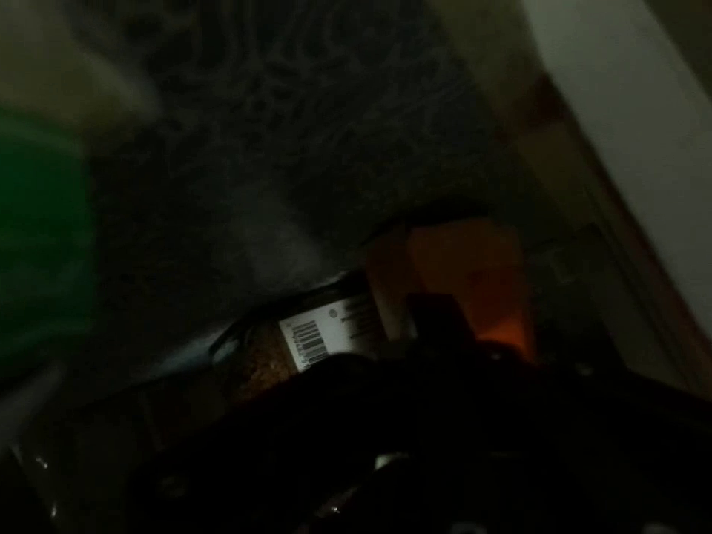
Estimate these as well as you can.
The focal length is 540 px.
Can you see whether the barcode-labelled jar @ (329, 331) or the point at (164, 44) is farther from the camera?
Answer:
The barcode-labelled jar @ (329, 331).
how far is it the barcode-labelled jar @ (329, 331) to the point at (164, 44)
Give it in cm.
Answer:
17.5 cm.
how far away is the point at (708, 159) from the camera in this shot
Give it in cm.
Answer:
10.9 cm.
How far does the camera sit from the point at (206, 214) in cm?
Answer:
11.1 cm.
